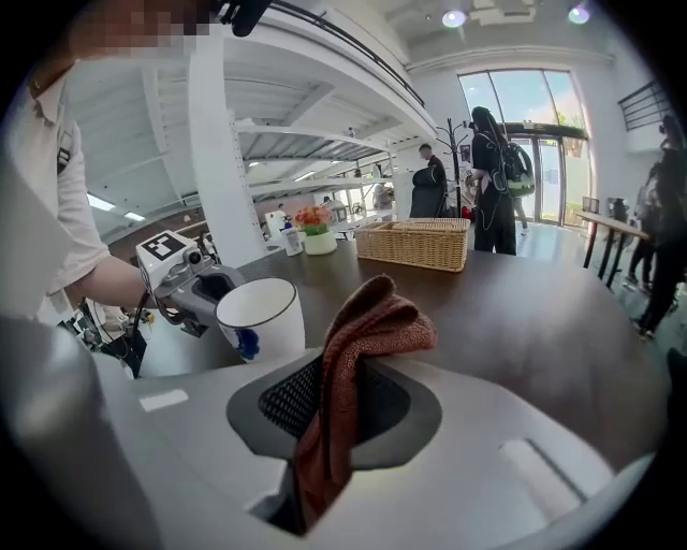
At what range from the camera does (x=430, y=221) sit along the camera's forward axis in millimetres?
399

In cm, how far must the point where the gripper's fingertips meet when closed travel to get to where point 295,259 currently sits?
55.8

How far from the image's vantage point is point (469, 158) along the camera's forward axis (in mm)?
3077

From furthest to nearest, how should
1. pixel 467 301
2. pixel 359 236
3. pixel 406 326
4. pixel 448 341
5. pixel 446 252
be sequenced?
pixel 359 236
pixel 446 252
pixel 467 301
pixel 448 341
pixel 406 326

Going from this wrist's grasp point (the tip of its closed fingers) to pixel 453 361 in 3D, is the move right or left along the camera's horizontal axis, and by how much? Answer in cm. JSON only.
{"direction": "right", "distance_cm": 13.6}

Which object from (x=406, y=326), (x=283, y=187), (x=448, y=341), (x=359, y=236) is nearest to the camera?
(x=406, y=326)

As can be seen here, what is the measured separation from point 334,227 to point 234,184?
3.034 feet

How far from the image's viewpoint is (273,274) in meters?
0.517

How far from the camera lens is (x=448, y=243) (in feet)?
1.035

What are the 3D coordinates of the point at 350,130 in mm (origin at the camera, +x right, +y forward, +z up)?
(94, 1526, 1590)

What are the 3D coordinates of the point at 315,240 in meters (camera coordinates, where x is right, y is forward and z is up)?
(-0.103, 0.603, 0.110)

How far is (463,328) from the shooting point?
189mm

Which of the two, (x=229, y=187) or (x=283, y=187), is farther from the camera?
(x=283, y=187)

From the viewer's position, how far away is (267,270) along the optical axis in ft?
1.875

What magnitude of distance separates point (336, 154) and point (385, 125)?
2232 mm

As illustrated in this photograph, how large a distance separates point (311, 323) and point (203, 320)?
16.2 cm

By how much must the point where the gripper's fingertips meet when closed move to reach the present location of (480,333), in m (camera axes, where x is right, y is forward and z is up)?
(0.194, 0.065, -0.035)

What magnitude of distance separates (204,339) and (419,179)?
1694 millimetres

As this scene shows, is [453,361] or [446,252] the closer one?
[453,361]

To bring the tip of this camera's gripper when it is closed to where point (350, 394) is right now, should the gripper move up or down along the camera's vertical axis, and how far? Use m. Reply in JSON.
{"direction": "down", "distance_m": 0.025}

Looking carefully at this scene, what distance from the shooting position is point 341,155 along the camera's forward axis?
6.145 feet

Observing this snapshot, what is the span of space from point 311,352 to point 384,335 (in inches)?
1.79

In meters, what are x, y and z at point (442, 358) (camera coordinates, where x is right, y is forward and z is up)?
(0.119, 0.160, -0.106)

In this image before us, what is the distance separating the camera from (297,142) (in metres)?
1.212

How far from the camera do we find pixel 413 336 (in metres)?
0.084

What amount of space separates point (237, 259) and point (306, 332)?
78.4 centimetres

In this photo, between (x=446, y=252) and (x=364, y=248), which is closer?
(x=446, y=252)
